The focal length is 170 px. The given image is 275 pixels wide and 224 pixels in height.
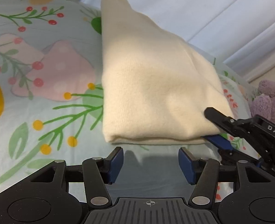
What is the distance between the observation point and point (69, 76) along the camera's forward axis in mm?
190

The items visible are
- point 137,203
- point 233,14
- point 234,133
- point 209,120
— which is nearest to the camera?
point 137,203

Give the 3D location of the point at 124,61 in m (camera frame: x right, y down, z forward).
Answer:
(-0.015, -0.056, 0.185)

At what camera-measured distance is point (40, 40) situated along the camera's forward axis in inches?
7.34

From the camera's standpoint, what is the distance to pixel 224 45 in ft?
1.647

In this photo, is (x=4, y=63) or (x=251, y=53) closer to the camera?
(x=4, y=63)

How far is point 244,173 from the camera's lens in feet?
0.242

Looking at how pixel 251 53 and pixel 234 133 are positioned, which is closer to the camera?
pixel 234 133

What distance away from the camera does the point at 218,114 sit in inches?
7.69

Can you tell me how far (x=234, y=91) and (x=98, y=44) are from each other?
389mm

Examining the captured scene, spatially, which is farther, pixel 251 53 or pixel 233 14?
pixel 251 53

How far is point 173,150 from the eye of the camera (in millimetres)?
222

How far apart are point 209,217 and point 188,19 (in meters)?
0.492

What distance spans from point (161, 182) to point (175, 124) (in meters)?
0.070

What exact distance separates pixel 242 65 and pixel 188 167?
0.687 m

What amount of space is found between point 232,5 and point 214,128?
392 millimetres

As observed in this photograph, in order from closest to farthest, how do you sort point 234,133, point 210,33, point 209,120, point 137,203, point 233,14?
1. point 137,203
2. point 234,133
3. point 209,120
4. point 233,14
5. point 210,33

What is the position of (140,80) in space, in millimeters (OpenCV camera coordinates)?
(3, -35, 185)

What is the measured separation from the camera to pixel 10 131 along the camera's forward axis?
12.5 cm

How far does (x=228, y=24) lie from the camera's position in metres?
0.423

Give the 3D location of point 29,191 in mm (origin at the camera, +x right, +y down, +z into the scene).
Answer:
(-49, 36, 60)

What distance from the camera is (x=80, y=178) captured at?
0.093 metres

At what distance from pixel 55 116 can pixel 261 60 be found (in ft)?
2.633
